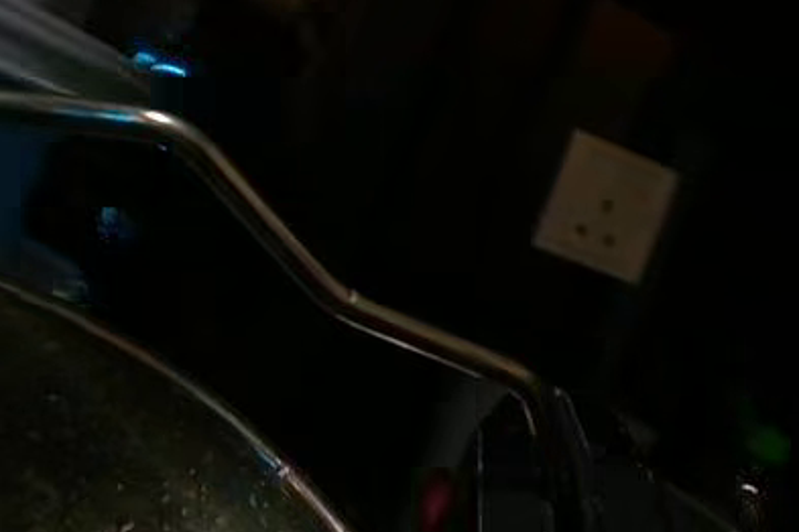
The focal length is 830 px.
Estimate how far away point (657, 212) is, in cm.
57.2
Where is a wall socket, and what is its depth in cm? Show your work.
Position in the image: (602, 206)
Edges: (584, 265), (629, 150)
Apparent span = √((629 − 584)² + (265 − 150)²) = 123 px
Physical span ≈ 8.3 cm
Distance from the camera = focal length × physical span / apparent span = 830 × 8.3 / 123 = 56.0 cm
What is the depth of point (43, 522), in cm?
15.2
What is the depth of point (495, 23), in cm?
52.6
